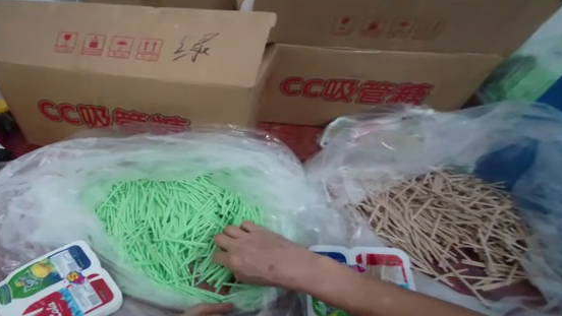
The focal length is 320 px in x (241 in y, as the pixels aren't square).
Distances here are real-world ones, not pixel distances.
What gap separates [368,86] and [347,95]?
4.7cm

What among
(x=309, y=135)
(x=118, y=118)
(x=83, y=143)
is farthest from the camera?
(x=309, y=135)

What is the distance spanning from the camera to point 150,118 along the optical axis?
0.500 m

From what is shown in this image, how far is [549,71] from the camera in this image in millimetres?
721

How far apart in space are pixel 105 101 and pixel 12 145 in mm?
378

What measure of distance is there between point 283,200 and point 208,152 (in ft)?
0.441

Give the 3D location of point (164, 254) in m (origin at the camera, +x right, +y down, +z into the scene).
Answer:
(-0.159, 0.180, 0.422)

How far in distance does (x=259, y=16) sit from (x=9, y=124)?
2.061 feet

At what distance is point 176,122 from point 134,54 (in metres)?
0.150

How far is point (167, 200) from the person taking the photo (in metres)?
0.484

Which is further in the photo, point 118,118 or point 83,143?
point 118,118

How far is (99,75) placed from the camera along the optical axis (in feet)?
1.458

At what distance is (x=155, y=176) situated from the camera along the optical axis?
0.384 m

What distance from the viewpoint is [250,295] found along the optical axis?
411mm

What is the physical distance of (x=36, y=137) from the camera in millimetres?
576

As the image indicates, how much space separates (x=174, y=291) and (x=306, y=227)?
200mm

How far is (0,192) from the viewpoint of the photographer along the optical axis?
36.1 centimetres

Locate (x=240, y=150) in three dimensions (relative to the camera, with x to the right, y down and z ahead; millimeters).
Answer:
(-59, -14, 467)

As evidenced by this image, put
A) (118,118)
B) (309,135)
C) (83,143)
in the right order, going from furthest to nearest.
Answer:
(309,135), (118,118), (83,143)

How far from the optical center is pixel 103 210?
17.44 inches

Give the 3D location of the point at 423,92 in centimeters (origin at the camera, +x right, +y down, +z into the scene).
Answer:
(28.8, -18.9, 80.1)

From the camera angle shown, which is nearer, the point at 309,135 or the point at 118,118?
the point at 118,118

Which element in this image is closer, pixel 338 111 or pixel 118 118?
pixel 118 118
